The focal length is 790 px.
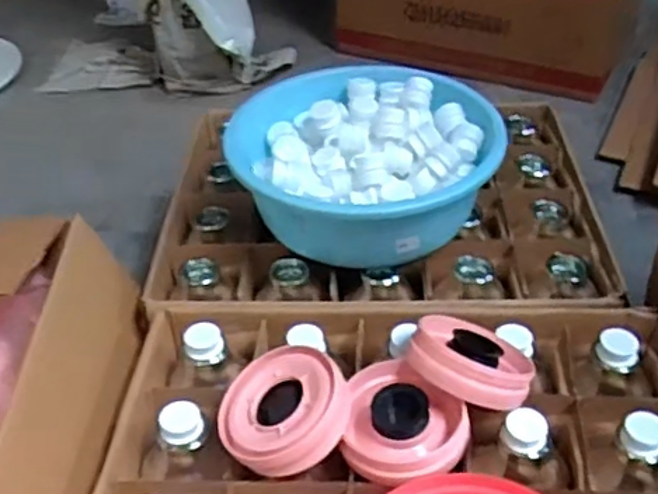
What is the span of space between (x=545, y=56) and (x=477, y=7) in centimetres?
20.4

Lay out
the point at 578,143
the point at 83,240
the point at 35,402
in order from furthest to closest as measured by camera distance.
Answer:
the point at 578,143, the point at 83,240, the point at 35,402

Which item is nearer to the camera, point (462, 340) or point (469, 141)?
point (462, 340)

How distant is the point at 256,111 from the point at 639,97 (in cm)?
111.6

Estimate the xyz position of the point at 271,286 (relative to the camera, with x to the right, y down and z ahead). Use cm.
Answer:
(-7.9, 5.5, 108.8)

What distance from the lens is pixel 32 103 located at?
197.9 cm

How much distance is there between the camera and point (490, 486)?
28.01 inches

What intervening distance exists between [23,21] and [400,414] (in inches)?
79.76

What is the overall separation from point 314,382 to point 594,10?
138.8 cm

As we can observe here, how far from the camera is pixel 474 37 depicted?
1.976 meters

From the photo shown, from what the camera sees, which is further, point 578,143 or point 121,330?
point 578,143

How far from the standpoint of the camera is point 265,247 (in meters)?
1.110

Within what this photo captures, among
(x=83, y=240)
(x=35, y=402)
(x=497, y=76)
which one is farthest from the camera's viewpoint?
(x=497, y=76)

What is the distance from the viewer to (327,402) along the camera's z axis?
779 millimetres

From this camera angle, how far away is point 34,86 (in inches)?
81.11

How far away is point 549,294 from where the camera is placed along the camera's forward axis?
41.21 inches

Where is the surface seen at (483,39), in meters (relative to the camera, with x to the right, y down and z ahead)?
(0.385, -0.516, 1.972)

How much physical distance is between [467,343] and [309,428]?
197 millimetres

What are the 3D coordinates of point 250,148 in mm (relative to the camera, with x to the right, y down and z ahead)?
(-111, -139, 1122)

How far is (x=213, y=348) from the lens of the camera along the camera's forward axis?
93.8cm

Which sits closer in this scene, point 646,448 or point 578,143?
point 646,448

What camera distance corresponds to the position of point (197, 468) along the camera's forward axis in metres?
0.863

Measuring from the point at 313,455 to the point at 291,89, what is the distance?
618mm
